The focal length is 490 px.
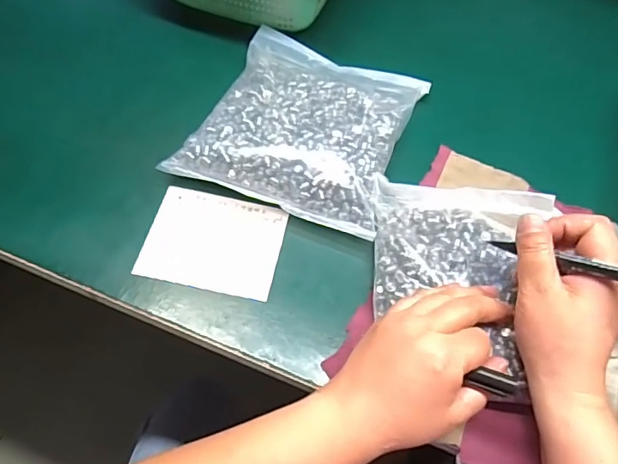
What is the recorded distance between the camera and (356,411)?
29.9 cm

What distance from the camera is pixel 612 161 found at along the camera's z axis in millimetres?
494

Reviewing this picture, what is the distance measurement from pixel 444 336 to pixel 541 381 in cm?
6.7

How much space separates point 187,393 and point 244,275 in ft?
1.045

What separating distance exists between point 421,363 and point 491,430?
3.99 inches

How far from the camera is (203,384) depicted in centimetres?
63.9

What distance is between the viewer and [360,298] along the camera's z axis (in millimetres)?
391

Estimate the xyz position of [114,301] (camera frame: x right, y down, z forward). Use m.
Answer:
(-0.149, 0.053, 0.380)

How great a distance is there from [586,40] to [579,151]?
0.595 ft

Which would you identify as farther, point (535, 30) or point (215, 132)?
point (535, 30)

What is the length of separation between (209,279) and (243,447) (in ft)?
0.454

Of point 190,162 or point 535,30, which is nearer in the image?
point 190,162

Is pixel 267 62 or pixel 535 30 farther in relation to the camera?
pixel 535 30

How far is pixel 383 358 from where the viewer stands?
0.992 feet

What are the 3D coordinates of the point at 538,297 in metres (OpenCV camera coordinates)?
(0.144, 0.041, 0.309)

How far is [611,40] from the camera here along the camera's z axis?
593mm

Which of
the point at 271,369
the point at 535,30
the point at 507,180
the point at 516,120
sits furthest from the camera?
the point at 535,30

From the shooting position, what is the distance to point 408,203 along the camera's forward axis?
0.423 metres

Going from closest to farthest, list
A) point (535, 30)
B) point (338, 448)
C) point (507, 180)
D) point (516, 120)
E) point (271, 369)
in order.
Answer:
1. point (338, 448)
2. point (271, 369)
3. point (507, 180)
4. point (516, 120)
5. point (535, 30)

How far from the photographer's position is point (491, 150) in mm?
529

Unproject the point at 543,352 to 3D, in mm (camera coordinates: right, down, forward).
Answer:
(143, 74, 302)

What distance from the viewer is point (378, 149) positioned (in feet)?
1.416

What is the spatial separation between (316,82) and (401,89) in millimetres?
90
